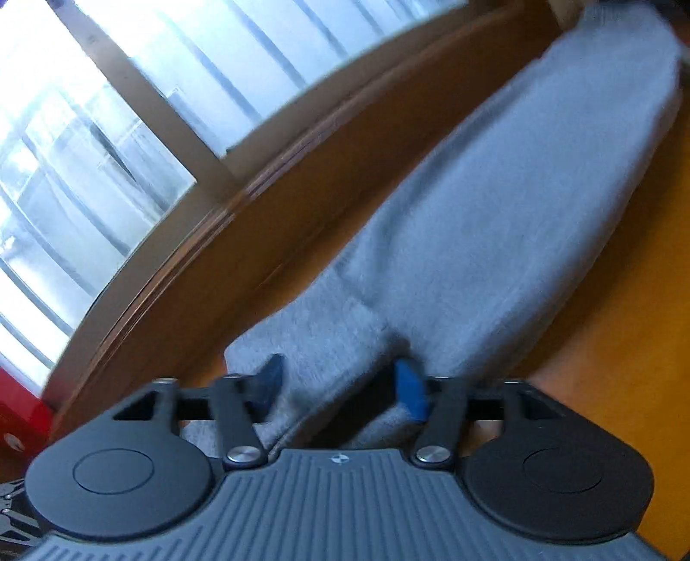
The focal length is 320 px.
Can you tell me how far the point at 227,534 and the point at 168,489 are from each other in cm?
1.5

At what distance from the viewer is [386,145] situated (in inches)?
16.56

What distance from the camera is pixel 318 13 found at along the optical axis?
0.434 metres

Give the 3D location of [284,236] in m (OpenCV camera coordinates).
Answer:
(-0.074, -0.070, 0.417)

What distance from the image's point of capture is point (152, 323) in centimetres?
38.3

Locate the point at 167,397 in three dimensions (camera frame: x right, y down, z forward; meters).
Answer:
(-0.048, 0.030, 0.078)

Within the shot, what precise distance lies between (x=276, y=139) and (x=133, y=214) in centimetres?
27.4

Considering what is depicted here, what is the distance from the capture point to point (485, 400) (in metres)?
0.082

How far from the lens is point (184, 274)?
0.381 meters

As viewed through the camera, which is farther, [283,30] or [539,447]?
[283,30]

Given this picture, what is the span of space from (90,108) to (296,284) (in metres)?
0.464

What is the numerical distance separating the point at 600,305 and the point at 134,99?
547 millimetres

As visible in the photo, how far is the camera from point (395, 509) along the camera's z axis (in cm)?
4.5

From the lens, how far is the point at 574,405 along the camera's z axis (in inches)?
5.16

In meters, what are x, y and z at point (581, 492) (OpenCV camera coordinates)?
(0.044, 0.037, 0.039)

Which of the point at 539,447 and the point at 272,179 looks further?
the point at 272,179

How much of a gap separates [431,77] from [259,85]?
278 mm

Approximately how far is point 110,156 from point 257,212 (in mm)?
305

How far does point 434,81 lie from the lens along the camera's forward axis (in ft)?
1.334

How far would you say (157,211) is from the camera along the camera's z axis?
1.568 feet
